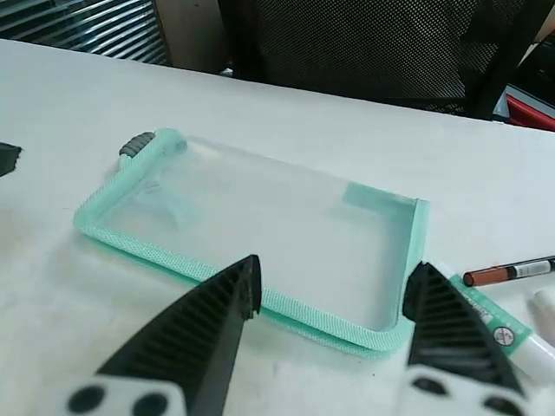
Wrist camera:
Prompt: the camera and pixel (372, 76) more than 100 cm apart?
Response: no

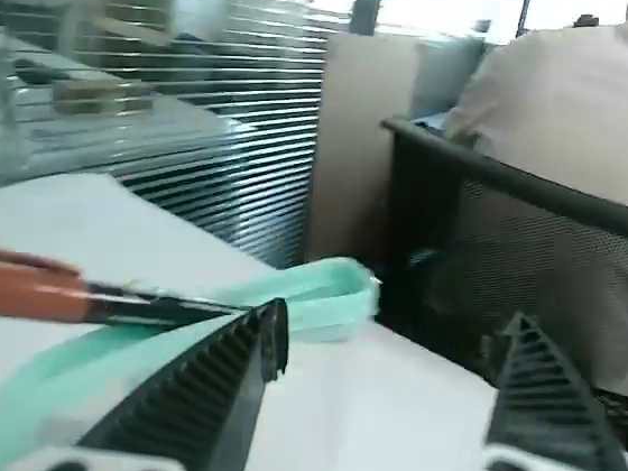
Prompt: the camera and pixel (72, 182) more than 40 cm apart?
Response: yes

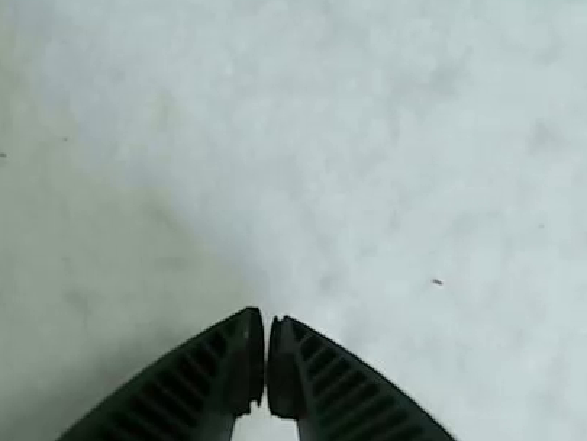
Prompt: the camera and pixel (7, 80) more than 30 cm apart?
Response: no

